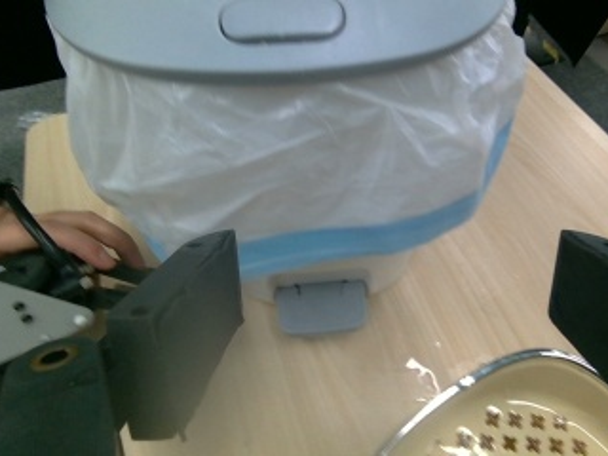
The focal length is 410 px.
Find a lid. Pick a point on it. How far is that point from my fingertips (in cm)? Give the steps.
Where the fingertips would meet: pixel (390, 258), depth ≈ 11.2 cm
Lid: pixel (217, 40), depth ≈ 13.3 cm
Ahead = object depth − fingertip depth = 13.3 − 11.2 = 2.1 cm
Right of the fingertips ≈ -5.4 cm
Down from the fingertips ≈ -6.9 cm
Distance = √(ahead² + right² + down²) = √(2.1² + (-5.4)² + (-6.9)²) = 9.0 cm
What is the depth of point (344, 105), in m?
0.14
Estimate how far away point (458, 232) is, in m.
0.39
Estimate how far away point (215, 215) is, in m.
0.17
